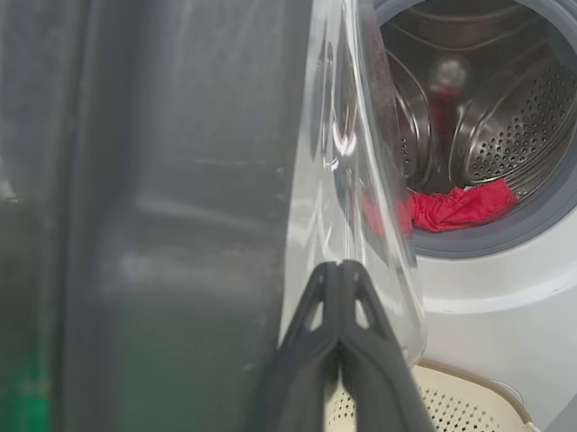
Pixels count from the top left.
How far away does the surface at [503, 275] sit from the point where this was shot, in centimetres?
51.5 centimetres

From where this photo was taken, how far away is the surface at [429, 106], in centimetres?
79.1 centimetres

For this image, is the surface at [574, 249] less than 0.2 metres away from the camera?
no

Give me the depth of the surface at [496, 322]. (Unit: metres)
0.531 metres

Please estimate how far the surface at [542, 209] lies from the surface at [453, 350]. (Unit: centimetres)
23.9 centimetres

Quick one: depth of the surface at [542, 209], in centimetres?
46.2 centimetres

